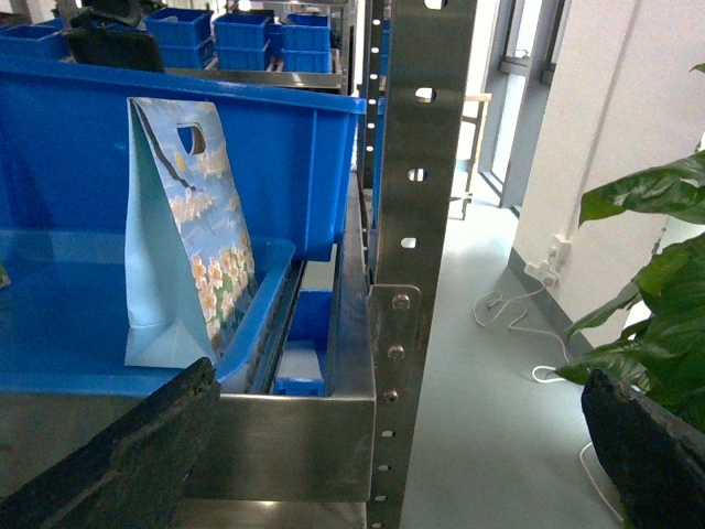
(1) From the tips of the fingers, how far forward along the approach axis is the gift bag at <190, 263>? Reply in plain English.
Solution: Along the gripper's pointing direction, the gift bag at <190, 263> lies ahead of the fingertips by 139 millimetres.
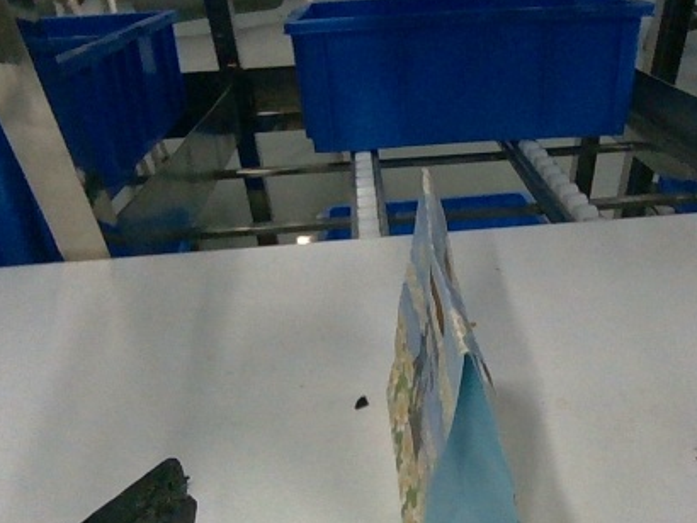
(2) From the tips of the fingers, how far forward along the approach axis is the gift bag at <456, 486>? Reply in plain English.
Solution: Along the gripper's pointing direction, the gift bag at <456, 486> lies ahead of the fingertips by 149 millimetres.
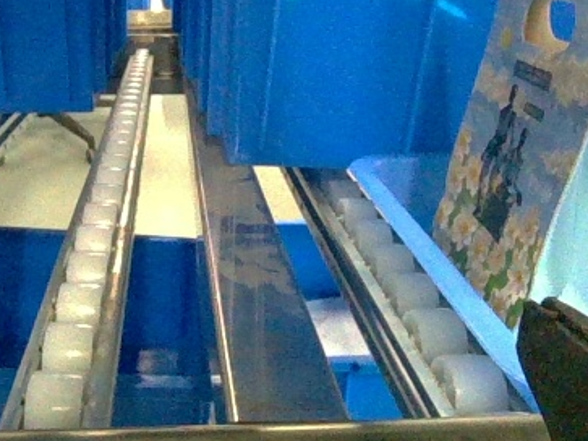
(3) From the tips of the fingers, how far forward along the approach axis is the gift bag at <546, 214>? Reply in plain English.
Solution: Along the gripper's pointing direction, the gift bag at <546, 214> lies ahead of the fingertips by 141 millimetres.
